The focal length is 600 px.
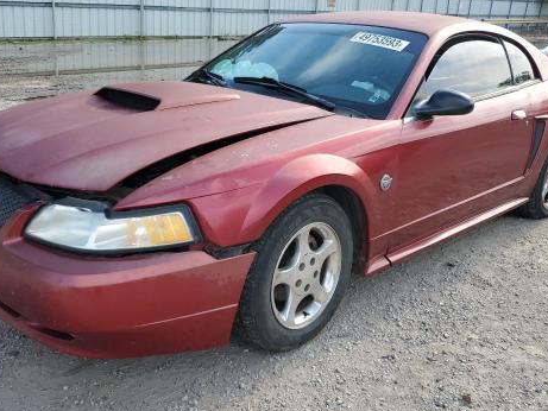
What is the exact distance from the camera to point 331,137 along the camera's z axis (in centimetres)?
284

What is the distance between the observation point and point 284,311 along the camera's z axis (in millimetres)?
2811

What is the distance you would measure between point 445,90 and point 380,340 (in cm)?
134

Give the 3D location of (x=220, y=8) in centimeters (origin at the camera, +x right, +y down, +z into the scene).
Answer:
(-183, -674, 2047)

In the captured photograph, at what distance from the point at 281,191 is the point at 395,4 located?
25.3 meters

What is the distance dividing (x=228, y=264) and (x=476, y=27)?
257 centimetres

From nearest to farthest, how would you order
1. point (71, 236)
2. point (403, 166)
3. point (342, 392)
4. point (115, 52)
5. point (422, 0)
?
point (71, 236), point (342, 392), point (403, 166), point (115, 52), point (422, 0)

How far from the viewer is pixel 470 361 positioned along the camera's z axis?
9.66ft

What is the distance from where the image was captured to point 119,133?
2.60m

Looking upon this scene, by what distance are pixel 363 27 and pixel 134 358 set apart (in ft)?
7.77

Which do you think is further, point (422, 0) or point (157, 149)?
point (422, 0)

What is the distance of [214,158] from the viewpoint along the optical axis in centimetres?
251

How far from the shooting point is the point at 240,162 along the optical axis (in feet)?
8.17

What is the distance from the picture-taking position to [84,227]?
2239mm

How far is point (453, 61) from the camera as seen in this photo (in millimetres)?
3636

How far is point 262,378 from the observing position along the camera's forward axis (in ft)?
8.91

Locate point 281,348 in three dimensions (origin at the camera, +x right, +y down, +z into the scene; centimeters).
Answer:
(3, 66, 282)

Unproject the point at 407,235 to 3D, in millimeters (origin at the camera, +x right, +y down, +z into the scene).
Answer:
(740, 168, 3371)

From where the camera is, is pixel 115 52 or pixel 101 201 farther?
pixel 115 52

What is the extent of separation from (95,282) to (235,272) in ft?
1.83

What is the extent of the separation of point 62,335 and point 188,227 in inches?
24.9

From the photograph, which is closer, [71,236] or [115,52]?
[71,236]

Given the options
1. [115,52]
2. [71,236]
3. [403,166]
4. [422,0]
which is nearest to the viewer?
[71,236]
